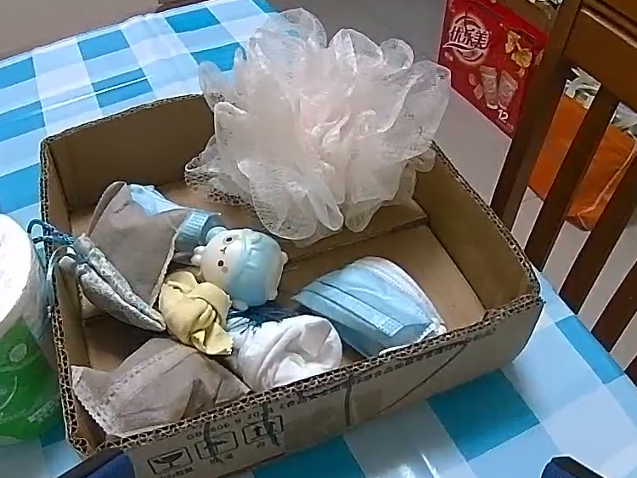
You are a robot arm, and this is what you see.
Using clock directions with 12 straight ahead, is the grey mask at (159, 379) nearer 9 o'clock or 3 o'clock for someone behind the camera facing the same way?
Answer: 9 o'clock
If things can only be pushed leftward in the camera's view, which of the grey pouch or the blue face mask at (370, 298) should be pushed to widen the gap between them?
Answer: the grey pouch
Which side border of the image, right or left, has more space between it and the grey mask at (159, 379)?
Answer: right
Which direction, left or right, would the pink bath pouf need to go to end up on the other side of the grey pouch as seen by the camera?
Answer: left
